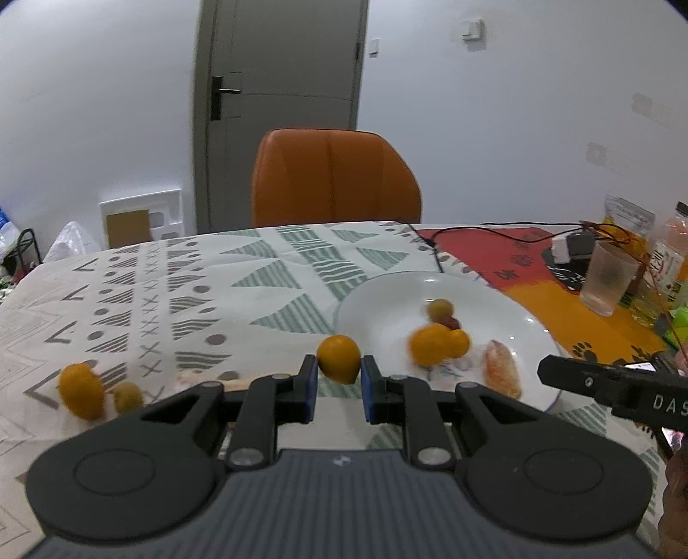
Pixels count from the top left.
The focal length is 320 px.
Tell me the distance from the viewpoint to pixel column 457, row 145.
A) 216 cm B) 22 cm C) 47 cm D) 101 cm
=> D
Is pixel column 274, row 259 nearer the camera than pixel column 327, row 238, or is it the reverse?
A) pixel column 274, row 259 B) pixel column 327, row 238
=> A
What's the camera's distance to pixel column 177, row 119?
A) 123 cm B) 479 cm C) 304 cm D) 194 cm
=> A
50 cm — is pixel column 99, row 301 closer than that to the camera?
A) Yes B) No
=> A
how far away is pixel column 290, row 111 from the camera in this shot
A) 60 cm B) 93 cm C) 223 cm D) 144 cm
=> D
